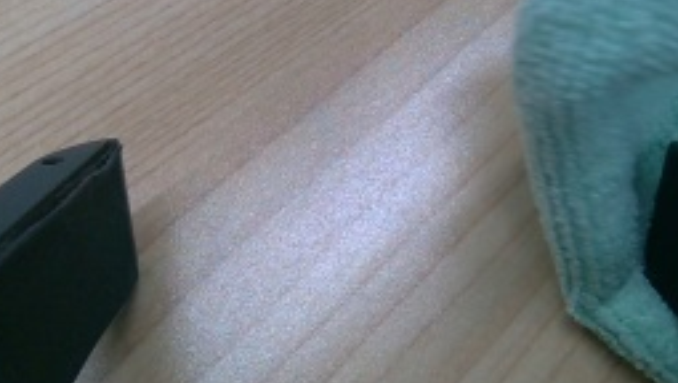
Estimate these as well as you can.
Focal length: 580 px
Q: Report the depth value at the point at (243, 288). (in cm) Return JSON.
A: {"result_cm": 9.8}
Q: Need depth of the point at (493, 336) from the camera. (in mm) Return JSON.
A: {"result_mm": 95}
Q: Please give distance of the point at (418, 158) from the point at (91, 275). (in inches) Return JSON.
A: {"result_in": 2.3}
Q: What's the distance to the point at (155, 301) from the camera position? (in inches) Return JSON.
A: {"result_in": 3.8}
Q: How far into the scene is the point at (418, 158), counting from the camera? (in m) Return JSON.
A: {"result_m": 0.108}
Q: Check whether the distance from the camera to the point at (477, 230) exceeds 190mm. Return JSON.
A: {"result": false}
